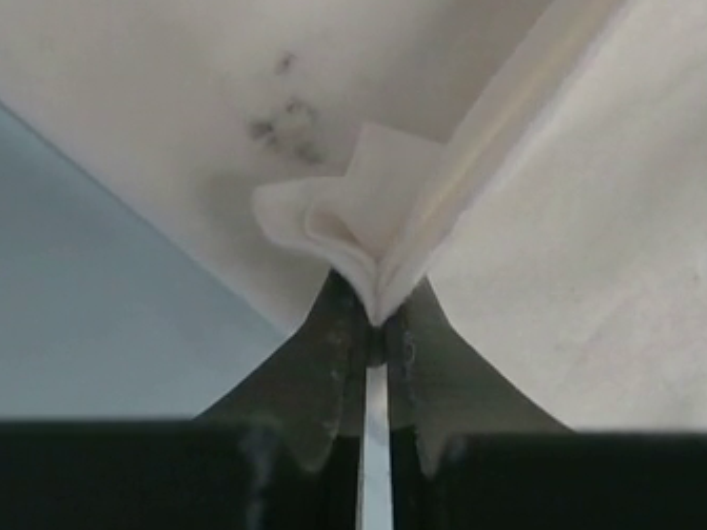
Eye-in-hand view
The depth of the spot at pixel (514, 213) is 0.160 m.
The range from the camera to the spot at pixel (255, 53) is 0.148 m.
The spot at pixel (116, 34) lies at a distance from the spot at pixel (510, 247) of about 0.084 m.
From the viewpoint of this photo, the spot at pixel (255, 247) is 0.159 m away.
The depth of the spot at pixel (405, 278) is 0.130 m.
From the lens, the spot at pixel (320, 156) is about 0.156 m away.
